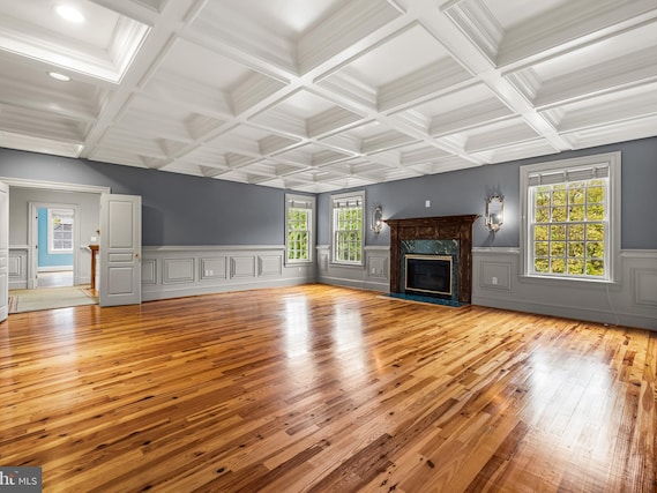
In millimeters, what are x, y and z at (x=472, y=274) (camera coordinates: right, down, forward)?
(2560, 490, 6104)

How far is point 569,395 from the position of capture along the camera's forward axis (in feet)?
8.02

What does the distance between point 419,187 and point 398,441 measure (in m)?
5.71

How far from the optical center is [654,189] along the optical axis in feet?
14.4

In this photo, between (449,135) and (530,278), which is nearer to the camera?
(449,135)

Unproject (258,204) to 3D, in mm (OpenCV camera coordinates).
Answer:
(-1639, -969, 8053)

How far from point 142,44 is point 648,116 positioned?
4.84 meters

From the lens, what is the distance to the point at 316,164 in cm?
603

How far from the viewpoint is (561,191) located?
5.23 metres

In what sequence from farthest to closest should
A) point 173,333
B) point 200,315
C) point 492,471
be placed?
1. point 200,315
2. point 173,333
3. point 492,471

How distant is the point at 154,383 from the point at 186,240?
4767 mm

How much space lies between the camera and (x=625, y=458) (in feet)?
5.66

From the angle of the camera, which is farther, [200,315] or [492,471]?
[200,315]

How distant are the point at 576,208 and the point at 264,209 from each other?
238 inches

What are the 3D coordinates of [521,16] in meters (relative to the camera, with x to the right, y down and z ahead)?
(1.34, -1.60, 2.40)

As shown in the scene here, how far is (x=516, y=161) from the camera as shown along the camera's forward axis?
5576 mm

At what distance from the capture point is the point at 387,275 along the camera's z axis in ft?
24.6

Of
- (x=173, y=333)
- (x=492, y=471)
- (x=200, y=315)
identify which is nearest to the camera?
(x=492, y=471)

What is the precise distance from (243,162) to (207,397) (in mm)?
4373

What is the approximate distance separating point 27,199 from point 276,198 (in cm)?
605

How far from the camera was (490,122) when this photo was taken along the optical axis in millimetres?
3793

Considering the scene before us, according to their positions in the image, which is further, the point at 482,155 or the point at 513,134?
the point at 482,155

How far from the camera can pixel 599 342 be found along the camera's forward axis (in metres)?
3.78
